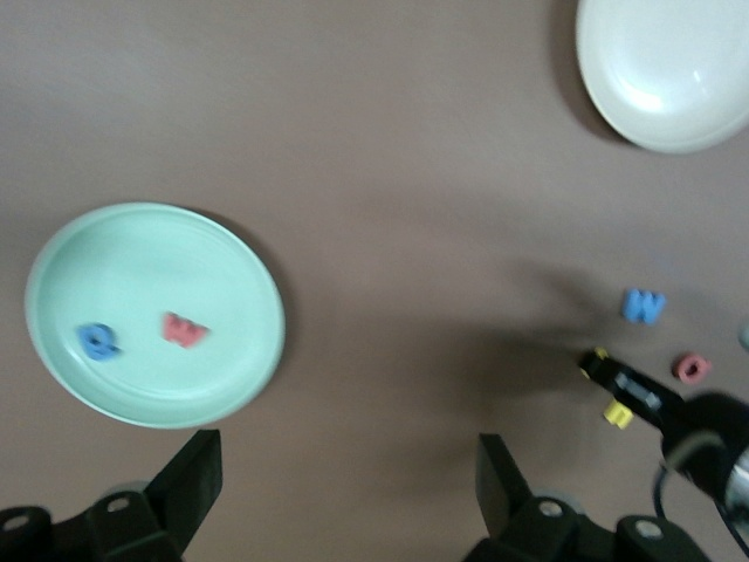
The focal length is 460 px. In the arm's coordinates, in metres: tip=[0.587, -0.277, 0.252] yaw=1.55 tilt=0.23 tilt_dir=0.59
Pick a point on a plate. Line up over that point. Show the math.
Plate: pixel (155, 310)
Going straight down, the gripper lands at: (327, 277)
Error right in the picture ≈ -0.151 m
Error up in the picture ≈ -0.020 m
Picture right, in the arm's axes = (cos(yaw), sin(yaw)) = (cos(1.55), sin(1.55)) = (0.021, 1.000)
Picture up, in the arm's axes = (-sin(yaw), cos(yaw)) = (-1.000, 0.021)
Move = error right * picture right + error up * picture up = -0.151 * (0.021, 1.000) + (-0.020) * (-1.000, 0.021) = (0.017, -0.151) m
New position = tip + move = (0.587, -0.277) + (0.017, -0.151) = (0.604, -0.428) m
Distance to move = sqrt(0.017^2 + (-0.151)^2) = 0.152 m
Lined up before the move (within 0.02 m)? 0.152 >= 0.02, so no
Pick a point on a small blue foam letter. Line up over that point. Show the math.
Small blue foam letter: pixel (644, 305)
Going straight down, the gripper lands at: (327, 277)
Error right in the picture ≈ 0.318 m
Error up in the picture ≈ -0.043 m
Picture right, in the arm's axes = (cos(yaw), sin(yaw)) = (cos(1.55), sin(1.55)) = (0.021, 1.000)
Picture up, in the arm's axes = (-sin(yaw), cos(yaw)) = (-1.000, 0.021)
Move = error right * picture right + error up * picture up = 0.318 * (0.021, 1.000) + (-0.043) * (-1.000, 0.021) = (0.050, 0.317) m
New position = tip + move = (0.587, -0.277) + (0.050, 0.317) = (0.637, 0.040) m
Distance to move = sqrt(0.050^2 + 0.317^2) = 0.321 m
Lined up before the move (within 0.02 m)? 0.321 >= 0.02, so no
